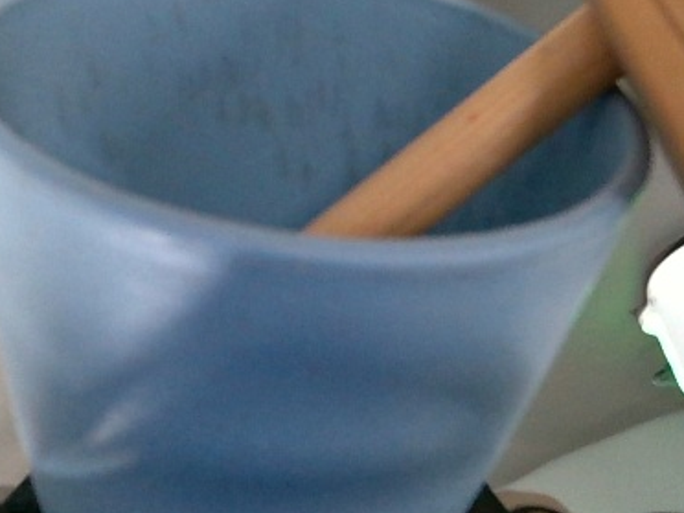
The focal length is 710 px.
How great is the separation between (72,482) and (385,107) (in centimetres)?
9.0

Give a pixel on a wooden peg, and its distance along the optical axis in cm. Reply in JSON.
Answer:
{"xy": [473, 149], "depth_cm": 10.2}

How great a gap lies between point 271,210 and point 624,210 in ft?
0.27

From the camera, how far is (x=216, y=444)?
0.294ft

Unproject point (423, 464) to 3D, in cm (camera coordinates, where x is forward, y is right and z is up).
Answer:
(10.2, 1.1, -2.9)

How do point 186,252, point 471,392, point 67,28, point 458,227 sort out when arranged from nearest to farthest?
1. point 186,252
2. point 471,392
3. point 67,28
4. point 458,227

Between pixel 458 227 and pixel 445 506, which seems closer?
pixel 445 506

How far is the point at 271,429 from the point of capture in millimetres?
87

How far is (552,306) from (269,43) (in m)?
0.08

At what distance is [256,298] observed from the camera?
0.07m

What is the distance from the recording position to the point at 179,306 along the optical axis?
7.6cm

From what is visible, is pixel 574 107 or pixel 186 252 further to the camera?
pixel 574 107

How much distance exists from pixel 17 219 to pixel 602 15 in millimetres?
83

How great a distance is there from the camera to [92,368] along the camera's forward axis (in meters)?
0.09

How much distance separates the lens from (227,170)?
0.15 m

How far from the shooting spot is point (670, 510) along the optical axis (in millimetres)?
823

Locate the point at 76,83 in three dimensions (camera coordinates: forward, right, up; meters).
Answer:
(0.119, -0.046, 0.030)

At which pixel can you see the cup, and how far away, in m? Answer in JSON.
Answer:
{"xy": [252, 361], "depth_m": 0.080}

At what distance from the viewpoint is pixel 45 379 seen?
96 mm
